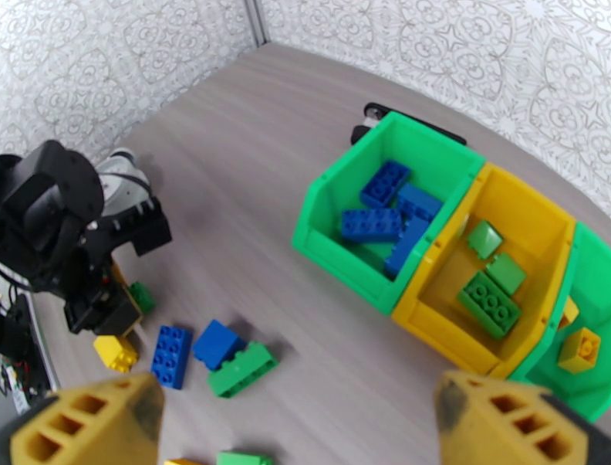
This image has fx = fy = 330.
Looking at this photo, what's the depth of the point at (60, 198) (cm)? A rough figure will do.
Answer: 16 centimetres.
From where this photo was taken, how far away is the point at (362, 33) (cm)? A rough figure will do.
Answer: 50 centimetres.
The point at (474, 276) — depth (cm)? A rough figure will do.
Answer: 28 centimetres.
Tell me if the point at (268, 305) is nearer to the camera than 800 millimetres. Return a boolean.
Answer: True
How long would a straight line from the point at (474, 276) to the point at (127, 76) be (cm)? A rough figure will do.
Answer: 71 centimetres.
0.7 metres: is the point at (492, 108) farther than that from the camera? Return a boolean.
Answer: False
